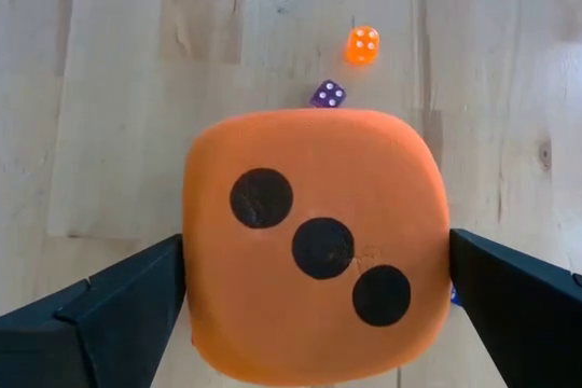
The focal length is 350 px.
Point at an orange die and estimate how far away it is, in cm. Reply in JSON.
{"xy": [363, 39], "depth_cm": 17.6}
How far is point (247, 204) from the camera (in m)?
0.10
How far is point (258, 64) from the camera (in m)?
0.18
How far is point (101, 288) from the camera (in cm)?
6.9
